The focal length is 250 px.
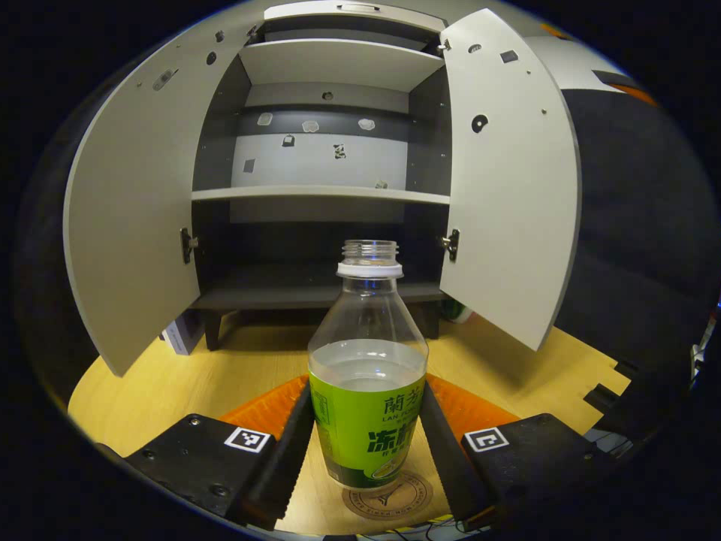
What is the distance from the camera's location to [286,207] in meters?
0.58

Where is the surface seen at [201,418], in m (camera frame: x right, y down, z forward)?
(-0.066, 0.068, 0.064)

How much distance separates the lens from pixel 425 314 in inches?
18.60

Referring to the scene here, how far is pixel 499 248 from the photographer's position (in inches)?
11.26

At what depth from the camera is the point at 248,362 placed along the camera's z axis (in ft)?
1.21

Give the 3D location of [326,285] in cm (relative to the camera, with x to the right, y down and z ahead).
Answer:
(-6.4, 3.3, 44.5)

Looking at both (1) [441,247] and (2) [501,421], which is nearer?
(2) [501,421]

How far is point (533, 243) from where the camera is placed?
0.22m

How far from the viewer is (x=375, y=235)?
25.53 inches

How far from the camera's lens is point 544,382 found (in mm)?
295

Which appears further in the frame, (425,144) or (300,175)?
(300,175)

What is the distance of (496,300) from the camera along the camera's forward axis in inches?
11.40

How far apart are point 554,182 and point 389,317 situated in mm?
247

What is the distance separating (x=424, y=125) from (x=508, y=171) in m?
0.36

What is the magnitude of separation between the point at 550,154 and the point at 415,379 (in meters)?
0.29

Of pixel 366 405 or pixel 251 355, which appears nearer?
pixel 366 405

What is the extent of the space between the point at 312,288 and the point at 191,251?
0.23m

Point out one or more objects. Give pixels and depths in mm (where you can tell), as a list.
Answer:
- wooden table [188,375]: 297 mm
- round coaster [388,494]
- capless bottle [367,375]: 96 mm
